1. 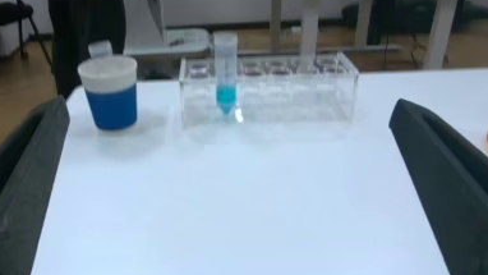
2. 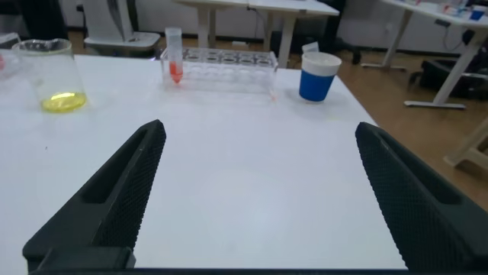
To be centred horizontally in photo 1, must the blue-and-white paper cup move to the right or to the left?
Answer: right
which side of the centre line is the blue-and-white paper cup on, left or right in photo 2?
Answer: right
